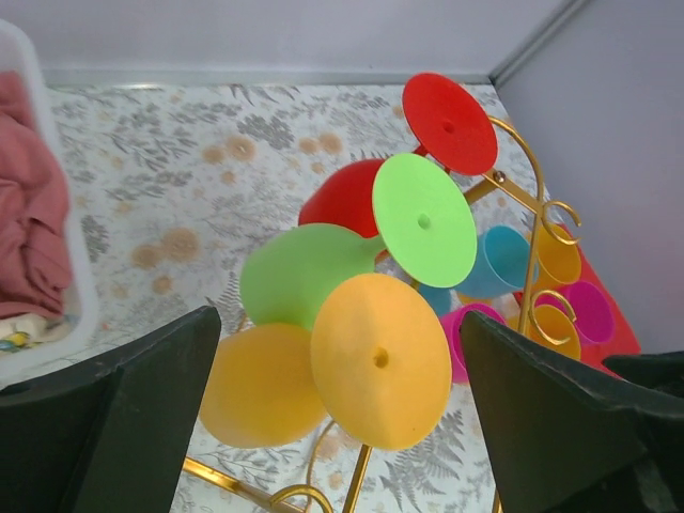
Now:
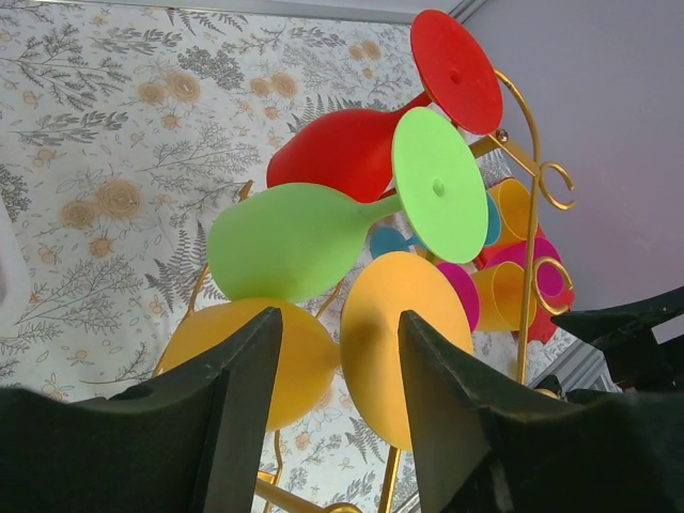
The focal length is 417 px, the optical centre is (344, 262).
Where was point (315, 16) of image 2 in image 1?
[361, 83]
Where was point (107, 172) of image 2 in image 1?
[172, 221]
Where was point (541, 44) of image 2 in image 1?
[585, 94]
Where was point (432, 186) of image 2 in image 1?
[417, 220]
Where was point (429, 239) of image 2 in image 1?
[407, 265]
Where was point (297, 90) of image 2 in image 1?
[342, 147]
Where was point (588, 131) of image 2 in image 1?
[641, 176]
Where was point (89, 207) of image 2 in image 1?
[155, 251]
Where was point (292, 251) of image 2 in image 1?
[305, 281]
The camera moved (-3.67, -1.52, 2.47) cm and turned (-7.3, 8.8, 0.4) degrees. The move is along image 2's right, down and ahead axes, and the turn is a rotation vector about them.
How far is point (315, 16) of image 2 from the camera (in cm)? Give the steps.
Same point in image 1: (361, 83)
Lens distortion: small
With the camera's turn undone = (361, 83) rotated by (7.3, -8.8, -0.4) degrees = (294, 15)
Parallax in x = 294 - 315 = -21 px
Pixels from centre = 294 - 344 = -50 px
Depth = (focal length * move right - pixels from centre * move ahead) / parallax = (417 * (-3.67) - (-50) * 2.47) / (-21) = (-1530.39 - (-123.5)) / (-21) = -1406.89 / (-21) = 67.0 cm
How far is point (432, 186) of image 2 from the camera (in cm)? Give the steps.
Same point in image 1: (417, 220)
Lens distortion: small
With the camera's turn undone = (417, 220) rotated by (7.3, -8.8, -0.4) degrees = (353, 166)
Parallax in x = 353 - 432 = -79 px
Pixels from centre = 353 - 344 = 9 px
Depth = (focal length * move right - pixels from centre * move ahead) / parallax = (417 * (-3.67) - 9 * 2.47) / (-79) = (-1530.39 - 22.23) / (-79) = -1552.62 / (-79) = 19.7 cm
